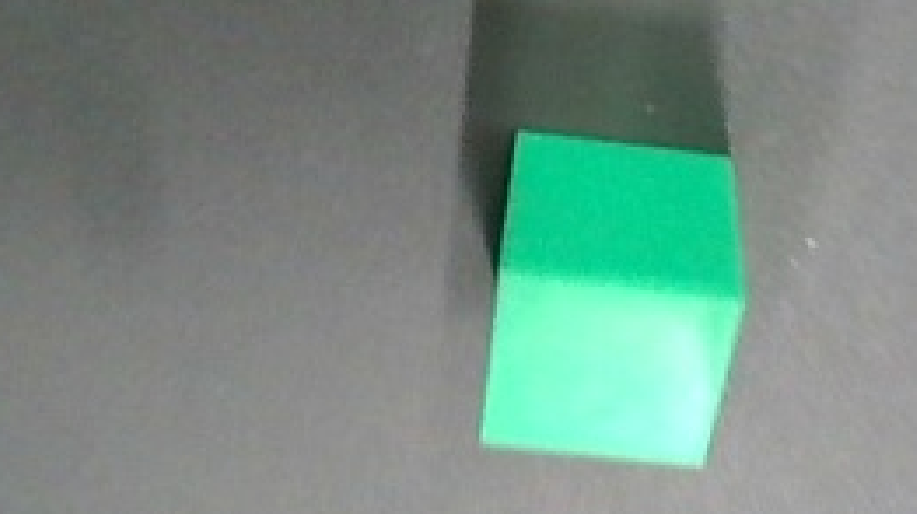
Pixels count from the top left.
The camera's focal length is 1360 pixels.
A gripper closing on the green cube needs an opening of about 0.034 m.
